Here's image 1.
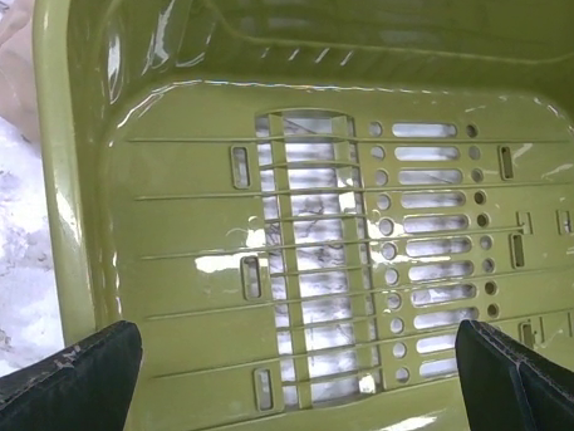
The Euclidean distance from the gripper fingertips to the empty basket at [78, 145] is 8.0 centimetres.
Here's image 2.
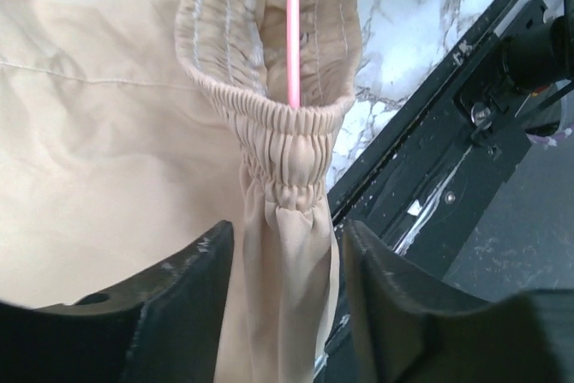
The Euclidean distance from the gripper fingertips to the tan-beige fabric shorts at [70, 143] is 18.6 centimetres.
